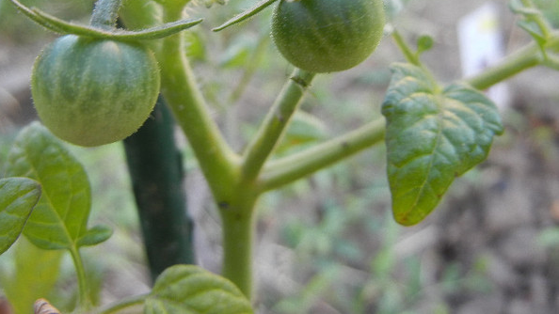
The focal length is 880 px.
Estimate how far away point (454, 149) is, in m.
0.120
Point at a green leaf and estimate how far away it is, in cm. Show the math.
Pixel: (431, 137)
Edges: (408, 224), (450, 85)
Size in pixels = sqrt((450 - 408)^2 + (224 - 85)^2) = 145 px
Physical size ≈ 2.0 cm
Depth = focal length * physical size / size in pixels = 880 * 2.0 / 145 = 12.1 cm
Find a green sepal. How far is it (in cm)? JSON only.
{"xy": [95, 31], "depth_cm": 10.9}
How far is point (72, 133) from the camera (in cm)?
11.2
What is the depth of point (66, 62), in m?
0.110
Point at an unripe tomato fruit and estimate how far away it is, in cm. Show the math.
Pixel: (94, 88)
Edges: (31, 89), (158, 87)
Size in pixels = sqrt((158 - 31)^2 + (89 - 87)^2) = 127 px
Physical size ≈ 1.6 cm
Depth = focal length * physical size / size in pixels = 880 * 1.6 / 127 = 11.1 cm
